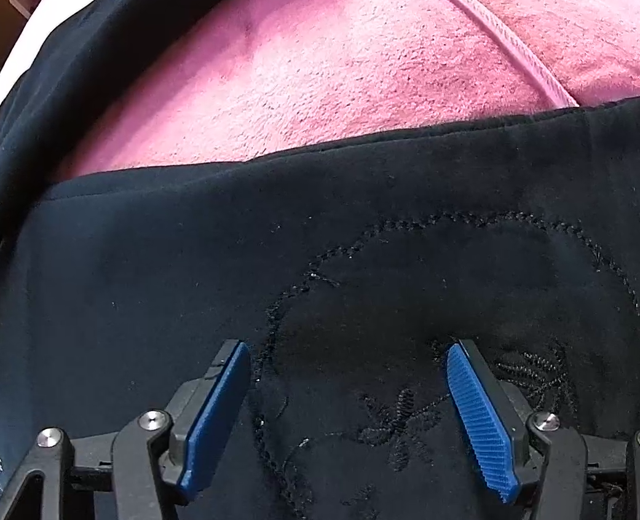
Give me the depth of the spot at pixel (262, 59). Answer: The camera is separated from the spot at pixel (262, 59) by 16.9 cm.
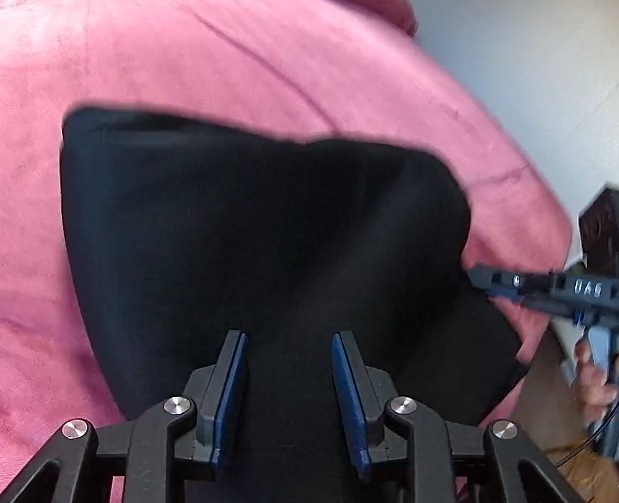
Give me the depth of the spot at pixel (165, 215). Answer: The camera is separated from the spot at pixel (165, 215) by 13.8 cm.
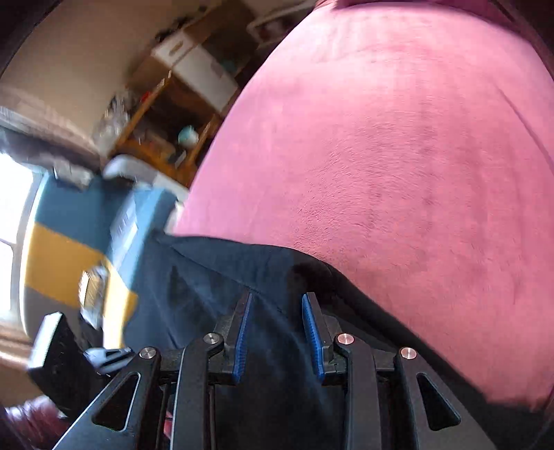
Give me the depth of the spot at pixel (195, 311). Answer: The camera is separated from the spot at pixel (195, 311) by 19.4 cm.
